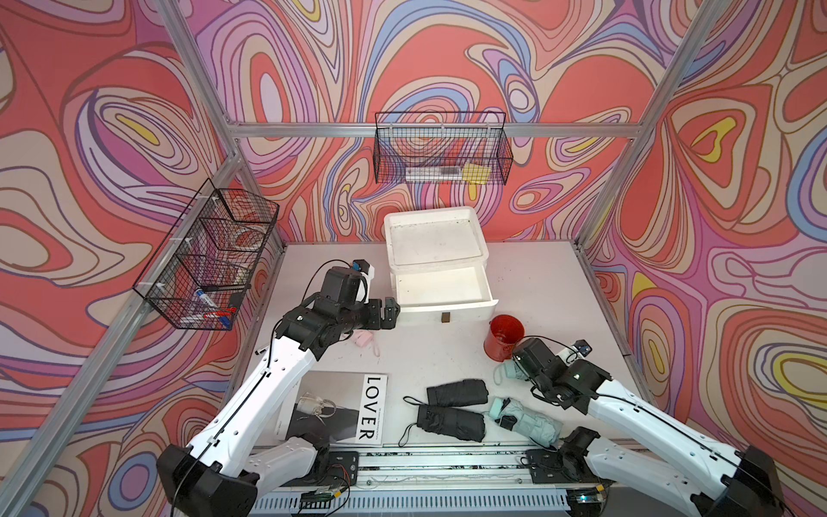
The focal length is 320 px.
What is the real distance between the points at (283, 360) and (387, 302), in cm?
25.7
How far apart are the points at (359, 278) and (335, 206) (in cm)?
64.9
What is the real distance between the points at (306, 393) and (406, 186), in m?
0.714
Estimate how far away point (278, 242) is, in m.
1.228
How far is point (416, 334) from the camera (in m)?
0.883
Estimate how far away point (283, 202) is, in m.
1.120
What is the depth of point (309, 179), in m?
1.058
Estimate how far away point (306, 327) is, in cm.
49.5
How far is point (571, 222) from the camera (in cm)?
120.6
